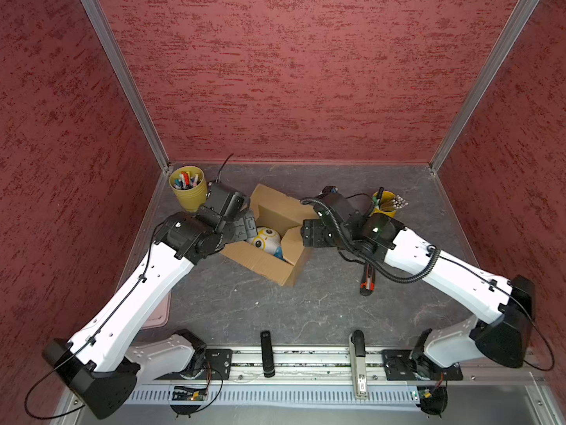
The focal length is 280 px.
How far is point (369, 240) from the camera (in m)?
0.508
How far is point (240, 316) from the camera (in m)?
0.839
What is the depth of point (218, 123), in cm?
109.9
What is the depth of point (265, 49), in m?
0.875
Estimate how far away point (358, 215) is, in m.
0.573
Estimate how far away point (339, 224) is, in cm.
55.2
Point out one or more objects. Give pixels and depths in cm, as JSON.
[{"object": "grey black clamp handle", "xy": [357, 346], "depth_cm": 74.2}]
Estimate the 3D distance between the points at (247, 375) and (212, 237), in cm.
47.8
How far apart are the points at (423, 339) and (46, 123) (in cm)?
102.2
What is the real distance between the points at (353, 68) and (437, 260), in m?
0.702
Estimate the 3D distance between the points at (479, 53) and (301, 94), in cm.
57.8
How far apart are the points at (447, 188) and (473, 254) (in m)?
0.294
